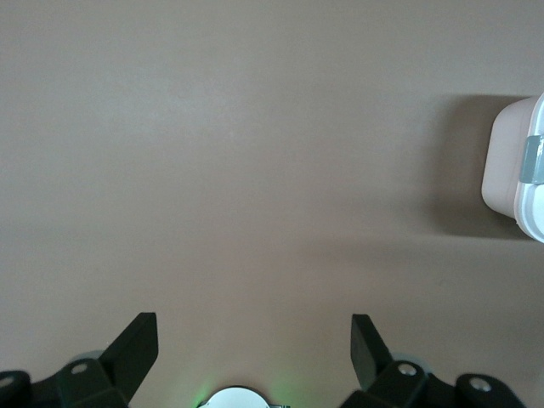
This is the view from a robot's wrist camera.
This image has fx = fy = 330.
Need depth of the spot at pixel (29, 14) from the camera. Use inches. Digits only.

22.5

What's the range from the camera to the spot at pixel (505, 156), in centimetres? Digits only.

51.9

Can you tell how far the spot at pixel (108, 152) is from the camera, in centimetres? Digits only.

61.1

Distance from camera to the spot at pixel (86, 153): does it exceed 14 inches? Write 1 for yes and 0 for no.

1

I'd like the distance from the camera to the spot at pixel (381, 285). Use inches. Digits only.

25.3

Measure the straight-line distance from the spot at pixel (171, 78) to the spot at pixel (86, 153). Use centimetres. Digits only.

21.4

